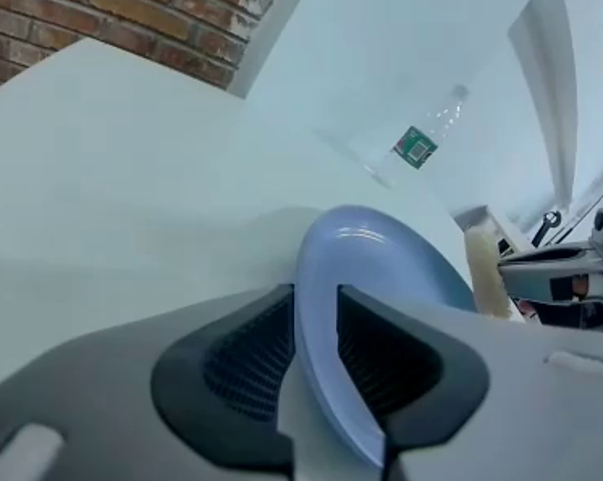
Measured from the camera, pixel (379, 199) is 38.8 centimetres away.
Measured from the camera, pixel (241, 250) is 18.8 centimetres away.
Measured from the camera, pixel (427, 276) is 27.9 centimetres away.
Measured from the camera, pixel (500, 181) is 122.8 centimetres away.
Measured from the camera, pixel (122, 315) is 11.7 centimetres away.
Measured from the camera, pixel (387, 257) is 26.8 centimetres away.
